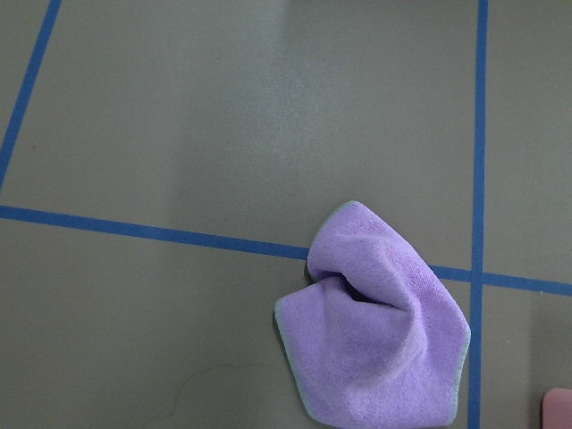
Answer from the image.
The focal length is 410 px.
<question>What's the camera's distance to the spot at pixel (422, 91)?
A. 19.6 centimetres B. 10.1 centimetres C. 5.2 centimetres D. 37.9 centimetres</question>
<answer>D</answer>
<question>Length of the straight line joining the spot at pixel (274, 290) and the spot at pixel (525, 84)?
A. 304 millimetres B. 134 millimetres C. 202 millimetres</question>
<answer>A</answer>
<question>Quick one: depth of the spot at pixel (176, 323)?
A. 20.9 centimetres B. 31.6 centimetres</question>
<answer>B</answer>
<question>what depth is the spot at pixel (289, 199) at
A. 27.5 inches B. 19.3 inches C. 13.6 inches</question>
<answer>C</answer>
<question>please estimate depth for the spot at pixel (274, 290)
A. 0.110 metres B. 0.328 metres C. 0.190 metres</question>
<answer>B</answer>
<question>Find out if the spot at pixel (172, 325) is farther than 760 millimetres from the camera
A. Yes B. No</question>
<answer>B</answer>
